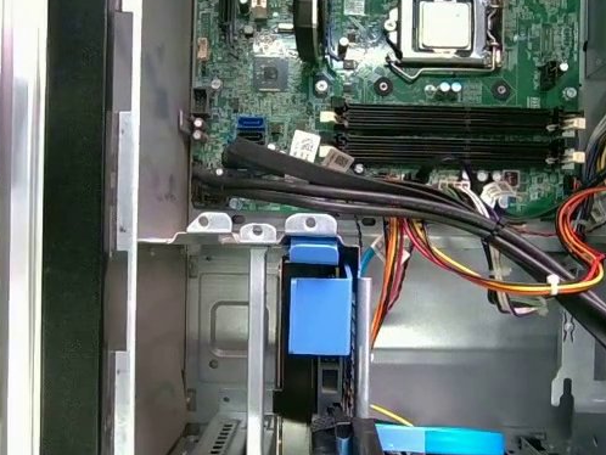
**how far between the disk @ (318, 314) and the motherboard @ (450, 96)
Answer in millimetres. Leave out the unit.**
203

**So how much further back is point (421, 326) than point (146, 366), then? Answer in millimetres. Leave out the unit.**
85

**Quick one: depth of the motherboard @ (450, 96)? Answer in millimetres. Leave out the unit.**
305

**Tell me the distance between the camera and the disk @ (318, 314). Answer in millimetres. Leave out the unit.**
161

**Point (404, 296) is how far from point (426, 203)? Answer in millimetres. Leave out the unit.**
98

